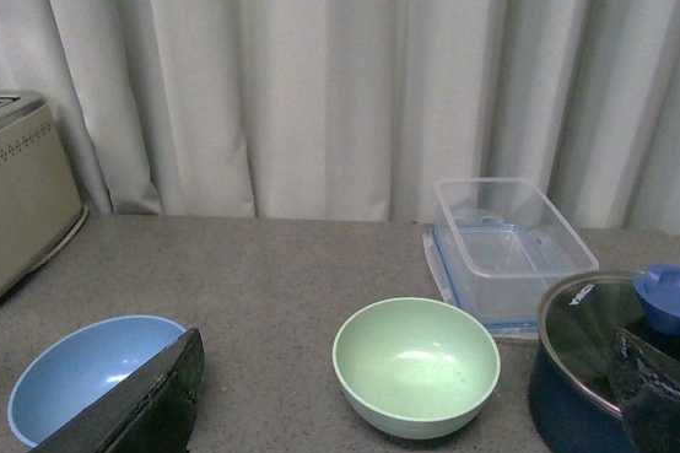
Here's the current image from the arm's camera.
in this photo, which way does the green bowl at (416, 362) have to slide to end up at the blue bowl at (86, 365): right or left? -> left
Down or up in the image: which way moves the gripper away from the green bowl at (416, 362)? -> up
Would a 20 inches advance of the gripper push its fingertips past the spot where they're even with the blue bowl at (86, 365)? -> yes
